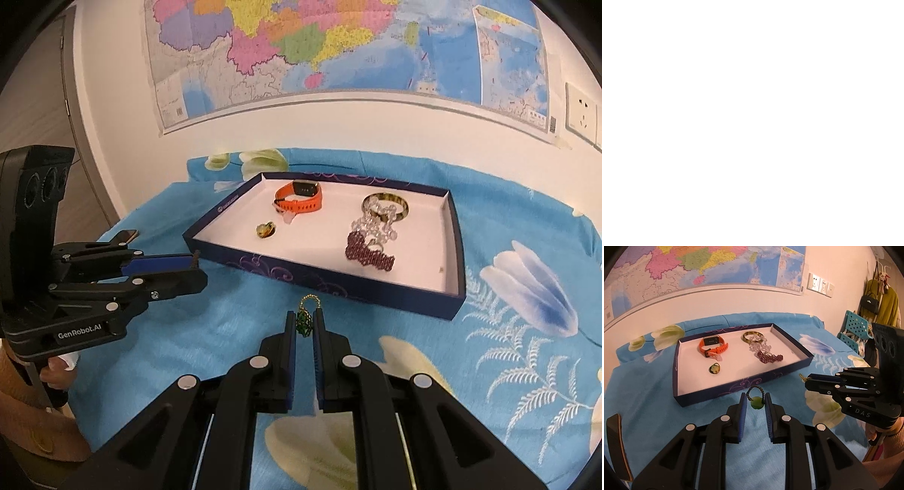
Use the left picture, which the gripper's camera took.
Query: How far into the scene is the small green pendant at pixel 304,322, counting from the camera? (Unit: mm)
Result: 129
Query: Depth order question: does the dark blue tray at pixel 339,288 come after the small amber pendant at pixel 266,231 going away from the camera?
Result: Nope.
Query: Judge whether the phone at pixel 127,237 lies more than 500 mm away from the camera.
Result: Nope.
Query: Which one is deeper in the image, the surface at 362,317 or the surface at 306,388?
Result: surface at 362,317
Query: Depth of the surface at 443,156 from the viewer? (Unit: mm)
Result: 297
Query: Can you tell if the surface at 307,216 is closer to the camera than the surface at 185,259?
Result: Nope.
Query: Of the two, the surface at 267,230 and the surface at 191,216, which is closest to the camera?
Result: surface at 267,230
